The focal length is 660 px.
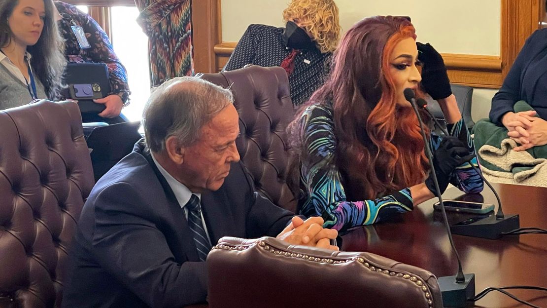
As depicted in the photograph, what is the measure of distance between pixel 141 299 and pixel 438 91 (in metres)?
1.27

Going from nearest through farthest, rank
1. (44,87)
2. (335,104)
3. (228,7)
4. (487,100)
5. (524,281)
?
(524,281)
(335,104)
(44,87)
(487,100)
(228,7)

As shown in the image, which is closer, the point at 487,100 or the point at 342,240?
the point at 342,240

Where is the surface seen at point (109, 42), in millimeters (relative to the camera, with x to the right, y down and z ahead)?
(-860, -582, 3445)

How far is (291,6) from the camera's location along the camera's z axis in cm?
361

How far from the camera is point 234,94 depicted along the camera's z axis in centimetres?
205

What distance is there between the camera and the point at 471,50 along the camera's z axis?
381cm

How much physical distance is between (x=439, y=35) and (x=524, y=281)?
2.83 m

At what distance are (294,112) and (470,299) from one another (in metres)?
1.39

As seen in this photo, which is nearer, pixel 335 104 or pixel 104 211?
pixel 104 211

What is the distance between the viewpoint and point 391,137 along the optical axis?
6.60ft

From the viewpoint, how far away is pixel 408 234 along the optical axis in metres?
1.64

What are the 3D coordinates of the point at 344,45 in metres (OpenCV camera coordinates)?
(0.22, -0.33, 2.03)

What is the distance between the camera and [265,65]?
11.7ft

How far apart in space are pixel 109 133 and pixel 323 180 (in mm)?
913

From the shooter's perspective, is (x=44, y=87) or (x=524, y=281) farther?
(x=44, y=87)

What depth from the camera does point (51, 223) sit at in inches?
62.8

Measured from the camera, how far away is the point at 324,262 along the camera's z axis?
2.38 feet

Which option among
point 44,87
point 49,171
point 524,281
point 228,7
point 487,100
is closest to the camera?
point 524,281

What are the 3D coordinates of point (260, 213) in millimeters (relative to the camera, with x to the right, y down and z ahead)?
(-35, 160, 1761)

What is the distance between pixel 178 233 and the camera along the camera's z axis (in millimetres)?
1454

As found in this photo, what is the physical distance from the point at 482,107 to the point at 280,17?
1.51 m

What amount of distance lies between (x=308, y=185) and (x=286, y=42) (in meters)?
1.74
